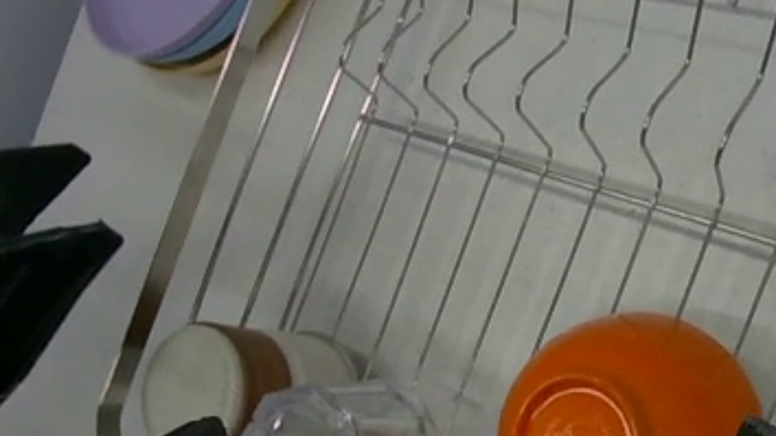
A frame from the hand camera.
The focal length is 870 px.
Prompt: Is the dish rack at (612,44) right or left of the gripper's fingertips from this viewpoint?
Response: Right.

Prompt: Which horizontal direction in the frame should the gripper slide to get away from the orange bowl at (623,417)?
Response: Left.

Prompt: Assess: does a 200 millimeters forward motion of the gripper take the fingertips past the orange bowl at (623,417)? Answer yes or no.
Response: Yes.

